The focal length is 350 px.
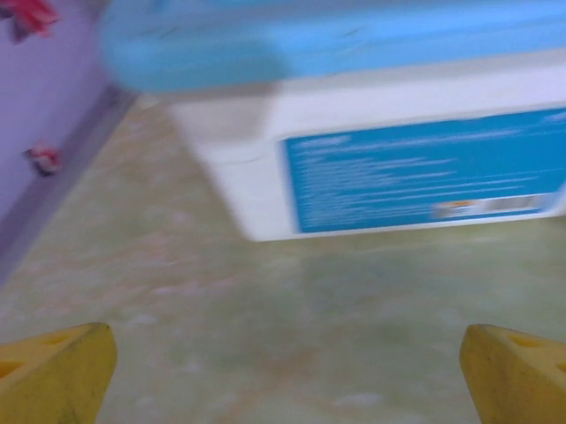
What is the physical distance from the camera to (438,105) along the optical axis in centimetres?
16.2

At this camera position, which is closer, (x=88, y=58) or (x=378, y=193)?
(x=378, y=193)

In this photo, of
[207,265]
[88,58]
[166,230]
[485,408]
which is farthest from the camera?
[88,58]

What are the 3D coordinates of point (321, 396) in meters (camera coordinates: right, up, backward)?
(0.024, -0.114, -0.213)

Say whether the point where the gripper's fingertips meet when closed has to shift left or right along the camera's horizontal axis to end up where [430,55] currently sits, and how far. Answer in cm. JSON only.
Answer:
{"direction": "right", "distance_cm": 5.5}

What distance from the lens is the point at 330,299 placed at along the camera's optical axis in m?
0.250

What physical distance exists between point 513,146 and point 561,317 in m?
0.122

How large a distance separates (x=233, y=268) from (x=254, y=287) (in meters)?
0.025

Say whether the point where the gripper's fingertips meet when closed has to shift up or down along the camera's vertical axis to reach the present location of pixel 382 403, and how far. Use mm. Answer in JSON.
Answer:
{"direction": "down", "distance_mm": 85}

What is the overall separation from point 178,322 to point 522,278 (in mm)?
247

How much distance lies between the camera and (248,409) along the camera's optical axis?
21.3 centimetres

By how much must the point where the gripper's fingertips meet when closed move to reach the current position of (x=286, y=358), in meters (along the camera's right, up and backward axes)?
(0.001, -0.067, -0.134)

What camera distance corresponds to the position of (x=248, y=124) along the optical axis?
0.173 meters

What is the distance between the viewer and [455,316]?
231 mm

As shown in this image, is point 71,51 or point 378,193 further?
point 71,51

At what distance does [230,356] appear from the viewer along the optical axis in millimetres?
234

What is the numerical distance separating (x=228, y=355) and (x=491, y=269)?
0.195 m

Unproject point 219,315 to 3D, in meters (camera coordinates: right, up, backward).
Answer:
(-0.046, -0.076, -0.253)

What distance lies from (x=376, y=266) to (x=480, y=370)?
175 millimetres

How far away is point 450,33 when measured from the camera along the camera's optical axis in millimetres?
125

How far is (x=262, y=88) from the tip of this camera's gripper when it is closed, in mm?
100

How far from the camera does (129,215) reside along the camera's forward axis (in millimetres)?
323

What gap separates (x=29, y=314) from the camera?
27.3 cm

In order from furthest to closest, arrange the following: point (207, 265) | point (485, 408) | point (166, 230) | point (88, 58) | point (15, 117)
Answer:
point (88, 58), point (15, 117), point (166, 230), point (207, 265), point (485, 408)

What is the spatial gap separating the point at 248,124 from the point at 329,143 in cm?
4.5

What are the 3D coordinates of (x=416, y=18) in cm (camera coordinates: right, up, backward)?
(4.7, 6.8, -12.2)

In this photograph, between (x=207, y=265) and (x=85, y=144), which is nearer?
(x=207, y=265)
